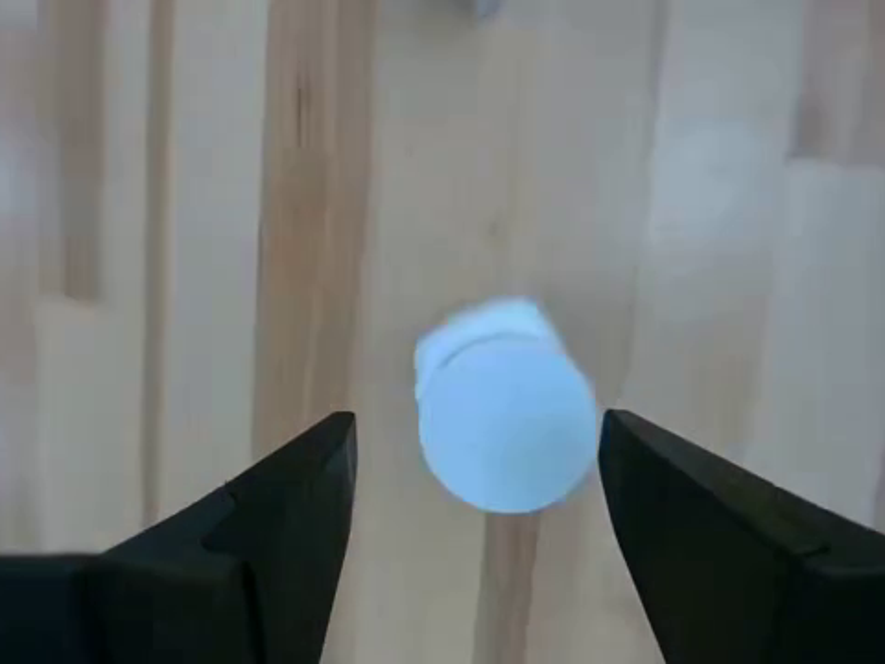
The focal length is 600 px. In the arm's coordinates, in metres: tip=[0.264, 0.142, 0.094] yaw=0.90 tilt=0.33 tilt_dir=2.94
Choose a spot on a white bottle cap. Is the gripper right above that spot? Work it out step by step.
White bottle cap: at (506, 419)
Going straight down, the gripper lands at: (486, 417)
Error right in the image ≈ 0.004 m
Error up in the image ≈ 0.000 m
Image right, in the arm's axes = (cos(yaw), sin(yaw)) = (cos(0.90), sin(0.90)) = (0.622, 0.783)
Image up, in the arm's axes = (-sin(yaw), cos(yaw)) = (-0.783, 0.622)
Move = error right · image right + error up · image up = 0.004 · (0.622, 0.783) + 0.000 · (-0.783, 0.622) = (0.002, 0.003) m
New position = tip + move = (0.264, 0.142) + (0.002, 0.003) = (0.266, 0.145) m
Length of the move = √(0.002² + 0.003²) = 0.004 m
Lined up (within 0.02 m)? 0.004 < 0.02, so yes
